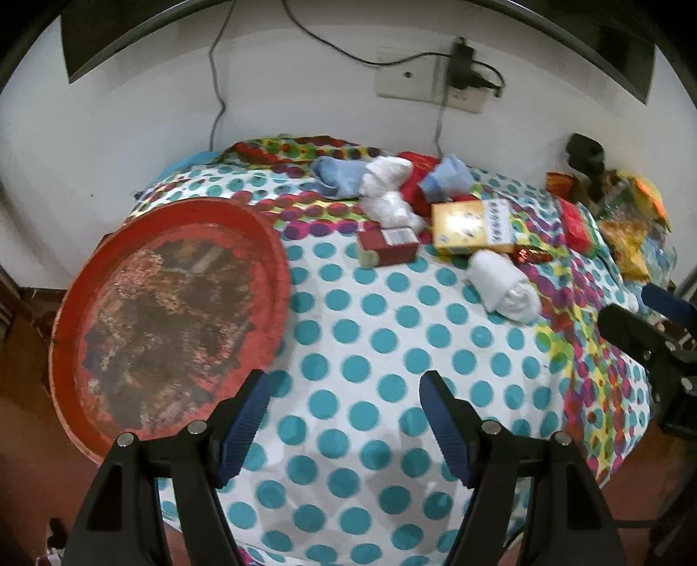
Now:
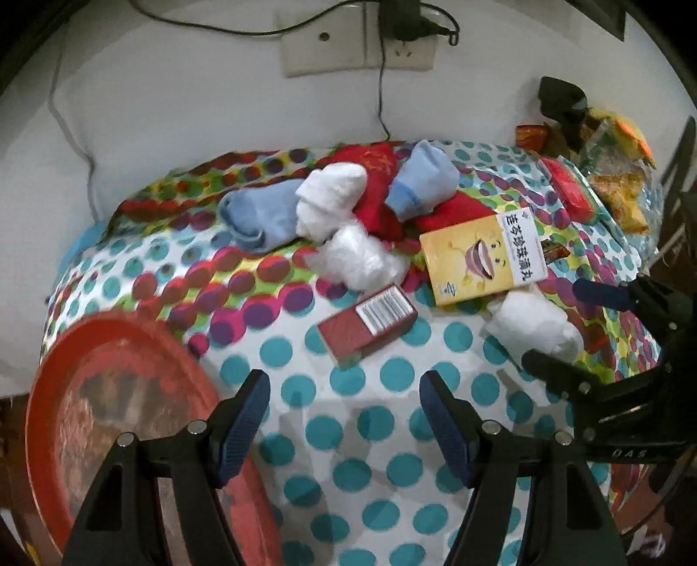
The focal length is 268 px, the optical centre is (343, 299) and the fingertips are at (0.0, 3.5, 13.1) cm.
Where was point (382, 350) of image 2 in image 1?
[392, 266]
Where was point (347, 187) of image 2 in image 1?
[397, 170]
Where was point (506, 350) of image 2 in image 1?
[480, 296]
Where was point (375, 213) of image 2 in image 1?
[411, 192]
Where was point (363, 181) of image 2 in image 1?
[409, 171]
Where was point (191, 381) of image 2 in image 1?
[269, 247]
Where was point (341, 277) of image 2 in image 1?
[379, 218]
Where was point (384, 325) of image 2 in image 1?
[397, 243]
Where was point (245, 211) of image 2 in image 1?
[330, 169]
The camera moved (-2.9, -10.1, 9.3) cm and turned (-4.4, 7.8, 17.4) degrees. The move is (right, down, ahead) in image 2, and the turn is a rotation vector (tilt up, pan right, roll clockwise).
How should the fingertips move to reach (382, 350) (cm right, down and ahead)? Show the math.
Same point in image 1: (392, 266)
Lens distortion: small
Without the rotation = (392, 266) rotated by (4.4, -7.8, -17.4) degrees = (341, 238)
Parallax in y = 238 − 350 = -112 px
Pixels from centre = 238 − 299 = -61 px
Depth = (focal length × move down − pixels from centre × move ahead) / parallax = (268 × (-10.1) − (-61) × 9.3) / (-112) = (-2706.8 − (-567.3)) / (-112) = -2139.5 / (-112) = 19.1 cm
Right of the camera = (x − centre x) × depth / focal length = (382 − 343) × 19.1 / 268 = 2.8 cm
Down from the camera = (y − centre y) × depth / focal length = (350 − 299) × 19.1 / 268 = 3.6 cm
From the fingertips = (right, down, depth) − fingertips = (2.8, 3.6, 19.1) − (0.0, 3.5, 13.1) = (2.8, 0.1, 6.0) cm
Between the fingers? no
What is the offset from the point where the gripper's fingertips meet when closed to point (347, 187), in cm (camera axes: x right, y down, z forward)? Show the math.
Same point in image 1: (397, 170)
Lens distortion: too large to triangulate
Depth by eye ≈ 19.3 cm
Right of the camera ≈ 0.3 cm
Down from the camera ≈ -8.6 cm
From the fingertips = (right, down, depth) − fingertips = (0.3, -8.6, 19.3) − (0.0, 3.5, 13.1) = (0.3, -12.1, 6.2) cm
Between the fingers? no
